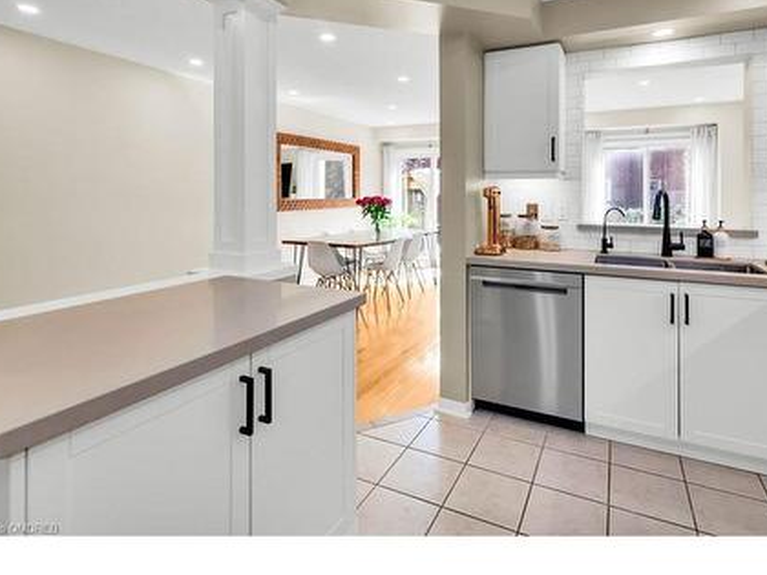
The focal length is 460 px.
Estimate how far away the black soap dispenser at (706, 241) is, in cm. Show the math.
Edge pixels: (704, 219), (704, 258)
Physical size: about 21.7 cm
Size in the image = 258 - 219 = 39 px
Depth = focal length * physical size / size in the image = 460 * 21.7 / 39 = 255.9 cm
